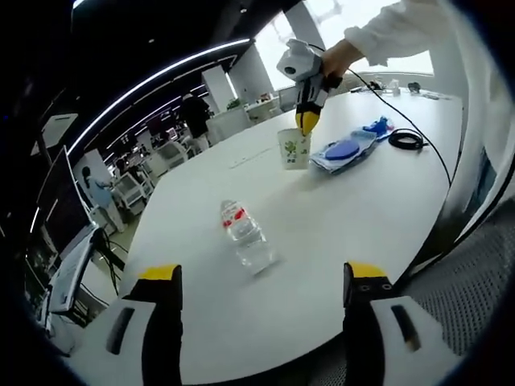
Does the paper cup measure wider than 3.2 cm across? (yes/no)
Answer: Yes
